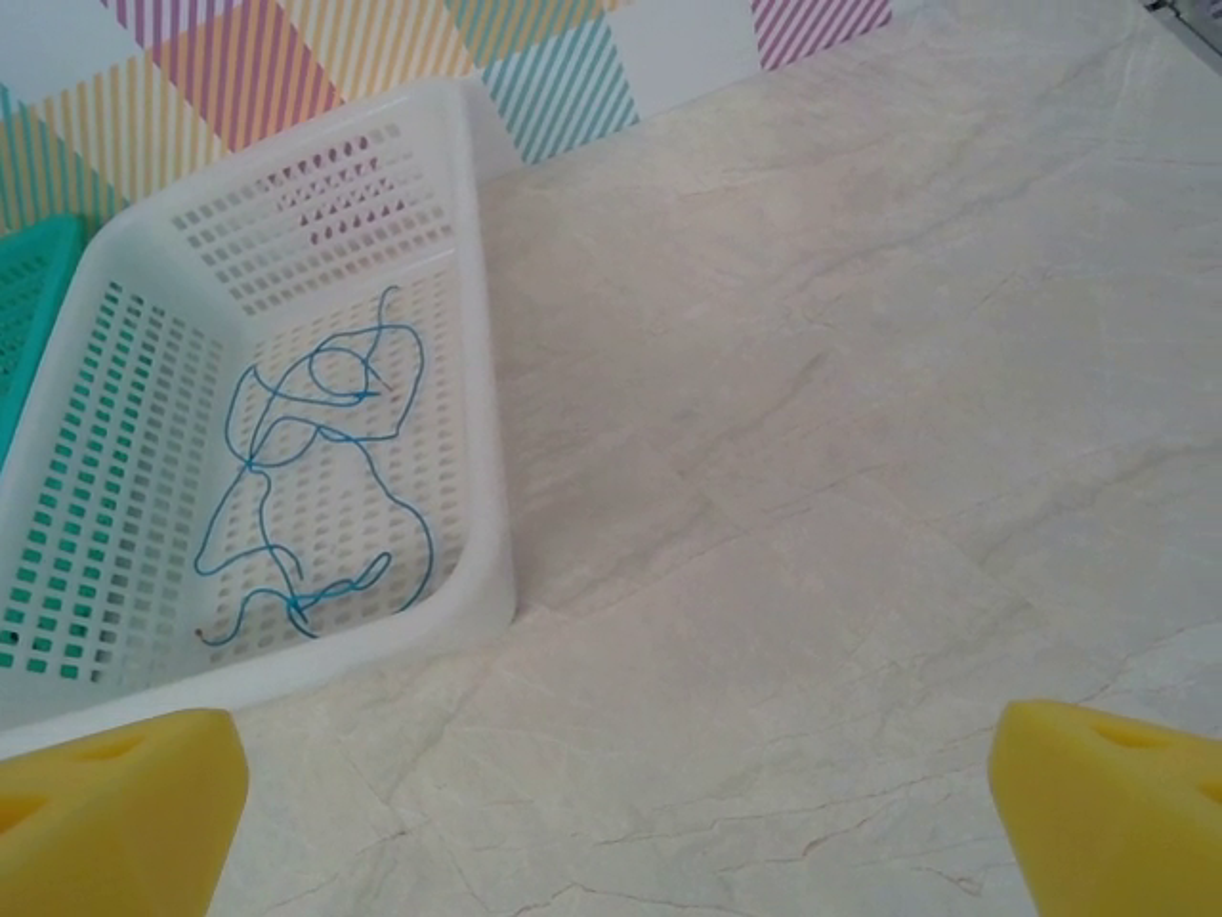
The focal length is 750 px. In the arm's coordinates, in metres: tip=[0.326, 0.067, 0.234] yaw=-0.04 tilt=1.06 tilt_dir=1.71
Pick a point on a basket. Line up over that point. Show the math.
Basket: at (489, 440)
Where the gripper would land: (798, 877)
Offset right in the picture ~ -0.084 m
Offset up in the picture ~ 0.139 m
Picture right, in the arm's axes = (cos(yaw), sin(yaw)) = (cos(-0.04), sin(-0.04)) = (0.999, -0.040)
Picture up, in the arm's axes = (-sin(yaw), cos(yaw)) = (0.040, 0.999)
Move = offset right * picture right + offset up * picture up = -0.084 * (0.999, -0.040) + 0.139 * (0.040, 0.999) = (-0.078, 0.142) m
Target = tip + move = (0.326, 0.067) + (-0.078, 0.142) = (0.248, 0.209) m
Length of the move = sqrt((-0.078)**2 + 0.142**2) = 0.162 m
Already lined up (within 0.02 m)? 0.162 >= 0.02, so no
